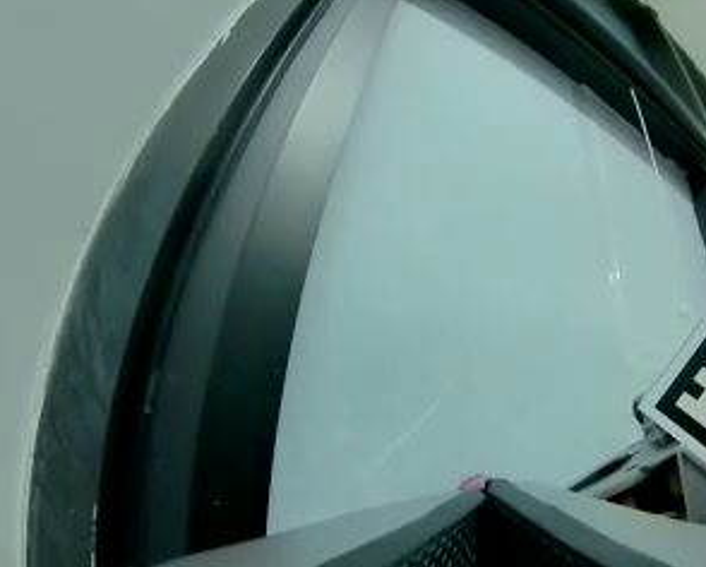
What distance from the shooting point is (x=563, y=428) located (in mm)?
292

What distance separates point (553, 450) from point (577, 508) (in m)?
0.263

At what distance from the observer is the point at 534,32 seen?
1.660 feet

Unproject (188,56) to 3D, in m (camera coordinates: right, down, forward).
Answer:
(-0.103, -0.130, 0.203)

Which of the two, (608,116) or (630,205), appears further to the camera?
(608,116)

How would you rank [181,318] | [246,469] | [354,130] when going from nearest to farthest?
[246,469]
[181,318]
[354,130]

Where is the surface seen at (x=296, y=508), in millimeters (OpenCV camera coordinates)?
(-44, 141, 217)

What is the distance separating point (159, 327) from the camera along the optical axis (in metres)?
0.174

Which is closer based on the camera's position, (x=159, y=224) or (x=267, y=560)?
(x=267, y=560)

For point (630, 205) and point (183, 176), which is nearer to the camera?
point (183, 176)

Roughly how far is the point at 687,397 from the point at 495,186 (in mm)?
301

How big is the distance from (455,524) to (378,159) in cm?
31.2

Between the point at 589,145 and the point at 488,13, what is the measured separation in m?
0.281

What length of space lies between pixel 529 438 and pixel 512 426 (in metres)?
0.023

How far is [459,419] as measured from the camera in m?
0.268

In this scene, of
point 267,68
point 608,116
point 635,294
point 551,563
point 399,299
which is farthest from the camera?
point 608,116

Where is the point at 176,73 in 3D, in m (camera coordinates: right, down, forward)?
(-0.105, -0.116, 0.197)

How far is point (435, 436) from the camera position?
0.848 feet

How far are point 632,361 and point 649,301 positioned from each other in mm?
123

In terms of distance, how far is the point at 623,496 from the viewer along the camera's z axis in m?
0.147

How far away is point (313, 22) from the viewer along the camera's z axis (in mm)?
273

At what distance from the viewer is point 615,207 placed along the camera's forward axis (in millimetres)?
453

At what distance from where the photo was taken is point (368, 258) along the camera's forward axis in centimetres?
29.7
